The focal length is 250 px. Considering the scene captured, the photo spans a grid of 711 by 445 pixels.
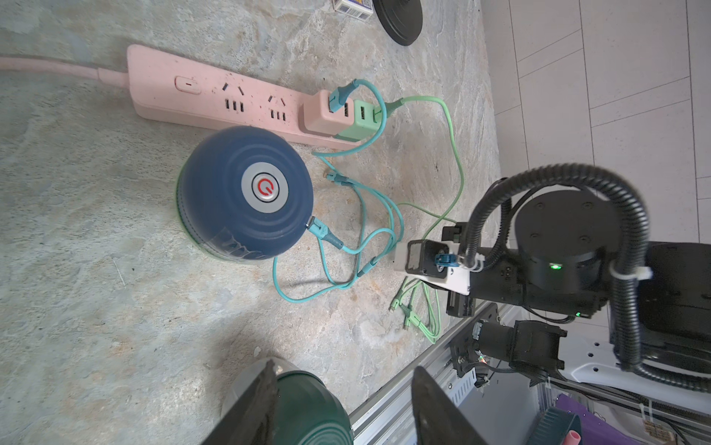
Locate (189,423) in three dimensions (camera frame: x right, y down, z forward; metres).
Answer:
(-0.136, 0.155, 0.216)

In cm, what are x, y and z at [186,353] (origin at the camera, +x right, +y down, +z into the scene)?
(-13.9, 9.8, 21.7)

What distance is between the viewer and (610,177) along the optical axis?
154 mm

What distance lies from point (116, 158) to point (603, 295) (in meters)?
0.42

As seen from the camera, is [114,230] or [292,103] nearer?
[114,230]

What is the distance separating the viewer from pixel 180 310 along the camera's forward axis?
0.708 ft

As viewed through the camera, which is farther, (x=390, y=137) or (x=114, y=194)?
(x=390, y=137)

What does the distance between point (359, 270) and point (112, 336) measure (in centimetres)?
25.1

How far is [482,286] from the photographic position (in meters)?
0.28

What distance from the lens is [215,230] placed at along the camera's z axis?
0.462 feet

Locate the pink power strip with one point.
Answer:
(215, 100)

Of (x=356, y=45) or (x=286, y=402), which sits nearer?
(x=286, y=402)

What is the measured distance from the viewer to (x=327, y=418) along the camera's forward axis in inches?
6.65

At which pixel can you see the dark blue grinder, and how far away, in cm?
[246, 193], 14.4 cm

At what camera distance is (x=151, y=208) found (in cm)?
20.7

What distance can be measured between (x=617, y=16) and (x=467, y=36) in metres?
0.27

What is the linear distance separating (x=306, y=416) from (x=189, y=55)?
0.30m

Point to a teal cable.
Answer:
(323, 233)

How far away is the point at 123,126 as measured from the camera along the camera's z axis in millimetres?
198

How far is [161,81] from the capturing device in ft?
0.63
